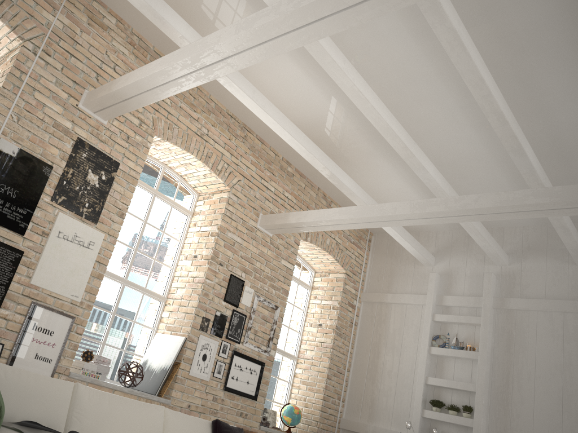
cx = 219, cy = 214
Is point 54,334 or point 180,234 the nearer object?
point 54,334

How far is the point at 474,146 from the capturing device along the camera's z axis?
21.1 ft

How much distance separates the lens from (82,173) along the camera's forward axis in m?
5.44

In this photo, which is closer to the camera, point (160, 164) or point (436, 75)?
point (436, 75)

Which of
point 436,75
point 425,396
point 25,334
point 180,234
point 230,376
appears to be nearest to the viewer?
point 25,334

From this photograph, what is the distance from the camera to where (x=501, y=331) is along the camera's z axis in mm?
7547

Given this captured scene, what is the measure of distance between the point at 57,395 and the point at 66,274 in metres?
1.71

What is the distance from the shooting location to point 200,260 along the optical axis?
682cm

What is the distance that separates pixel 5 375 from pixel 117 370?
304cm

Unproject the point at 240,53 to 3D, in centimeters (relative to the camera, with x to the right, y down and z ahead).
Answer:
(16, -129, 404)

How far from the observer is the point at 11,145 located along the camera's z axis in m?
4.89

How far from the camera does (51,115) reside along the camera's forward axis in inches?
206

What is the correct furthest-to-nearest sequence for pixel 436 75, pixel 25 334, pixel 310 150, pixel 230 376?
pixel 230 376
pixel 310 150
pixel 436 75
pixel 25 334

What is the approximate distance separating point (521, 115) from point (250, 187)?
3.49m

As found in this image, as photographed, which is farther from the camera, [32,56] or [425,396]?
[425,396]

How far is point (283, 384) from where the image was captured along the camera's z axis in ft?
28.3

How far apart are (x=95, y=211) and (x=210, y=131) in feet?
7.09

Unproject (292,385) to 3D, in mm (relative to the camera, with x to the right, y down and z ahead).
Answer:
(1266, 2985, 8722)

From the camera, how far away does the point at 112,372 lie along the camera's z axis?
6304 mm

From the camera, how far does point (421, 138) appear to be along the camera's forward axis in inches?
259

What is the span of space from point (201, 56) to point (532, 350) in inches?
252

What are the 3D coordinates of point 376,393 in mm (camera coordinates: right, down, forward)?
(2622, 3006, 8398)

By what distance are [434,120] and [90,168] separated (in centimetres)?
416
